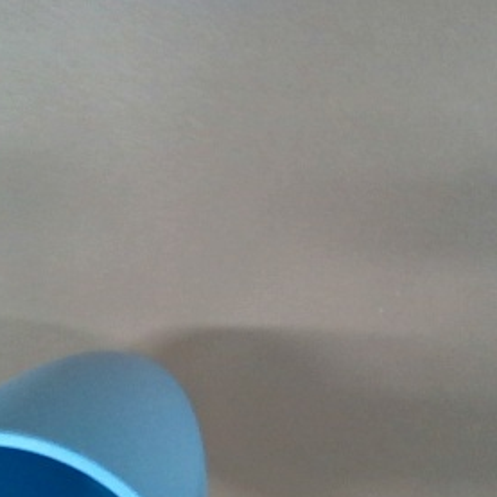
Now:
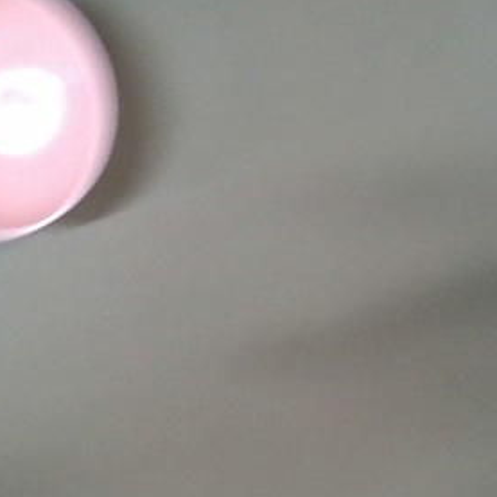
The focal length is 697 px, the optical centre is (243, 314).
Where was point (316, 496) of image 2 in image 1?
out of view
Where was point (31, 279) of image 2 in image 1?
out of view
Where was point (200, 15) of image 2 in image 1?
out of view
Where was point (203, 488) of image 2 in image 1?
out of view
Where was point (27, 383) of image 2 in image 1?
out of view
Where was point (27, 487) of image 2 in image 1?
out of view
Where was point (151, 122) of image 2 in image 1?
out of view
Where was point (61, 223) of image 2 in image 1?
out of view
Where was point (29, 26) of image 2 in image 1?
out of view
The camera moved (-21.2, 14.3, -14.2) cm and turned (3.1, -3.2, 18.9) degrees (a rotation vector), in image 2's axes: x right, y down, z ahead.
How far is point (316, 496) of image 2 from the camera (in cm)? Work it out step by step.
In image 1: out of view, so can't triangulate
Depth by eye ~ 47.4 cm
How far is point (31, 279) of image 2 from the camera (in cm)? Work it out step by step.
In image 1: out of view, so can't triangulate
Depth by eye ~ 44.3 cm
